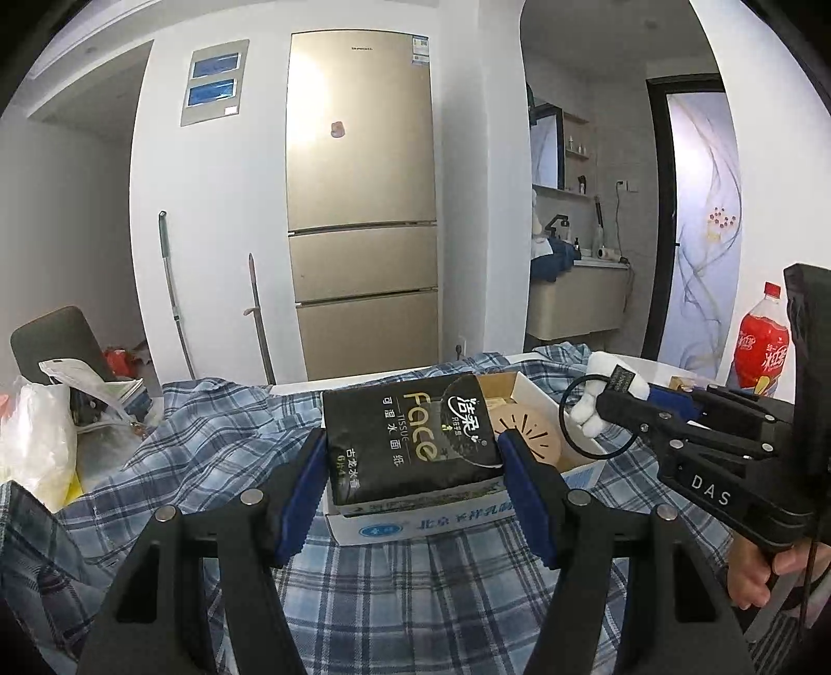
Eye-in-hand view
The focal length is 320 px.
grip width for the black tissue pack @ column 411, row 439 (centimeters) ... 6.2
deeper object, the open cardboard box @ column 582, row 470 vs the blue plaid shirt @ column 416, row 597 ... open cardboard box
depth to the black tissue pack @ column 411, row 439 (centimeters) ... 11.3
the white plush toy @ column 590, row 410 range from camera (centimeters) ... 17.1
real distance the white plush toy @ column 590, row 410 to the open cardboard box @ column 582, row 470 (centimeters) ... 9.5
